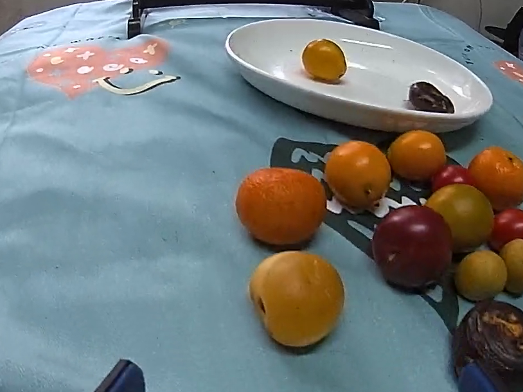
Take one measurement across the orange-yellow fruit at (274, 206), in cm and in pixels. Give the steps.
True size ≈ 4.3 cm
Opposite edges: (236, 206), (325, 206)
Apparent size = 325 − 236 = 89 px
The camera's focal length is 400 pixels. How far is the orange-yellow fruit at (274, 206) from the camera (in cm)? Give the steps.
Distance from the camera = focal length × true size / apparent size = 400 × 4.3 / 89 = 19.3 cm
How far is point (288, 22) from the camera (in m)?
0.40
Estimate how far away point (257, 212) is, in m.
0.18
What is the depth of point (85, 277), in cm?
16.8
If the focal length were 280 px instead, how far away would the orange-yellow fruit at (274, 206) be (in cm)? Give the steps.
Distance from the camera = focal length × true size / apparent size = 280 × 4.3 / 89 = 13.5 cm
